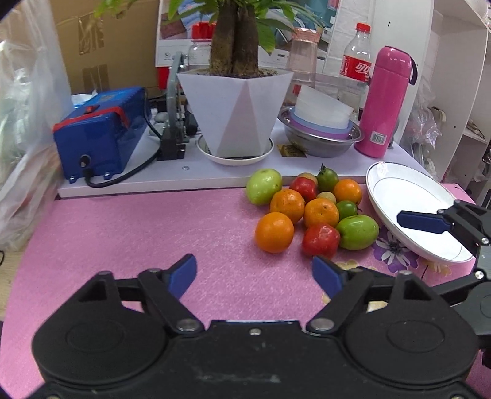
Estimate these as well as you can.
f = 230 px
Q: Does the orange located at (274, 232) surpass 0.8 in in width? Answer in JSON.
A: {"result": true}
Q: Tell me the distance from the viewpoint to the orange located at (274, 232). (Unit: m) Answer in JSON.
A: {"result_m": 0.203}
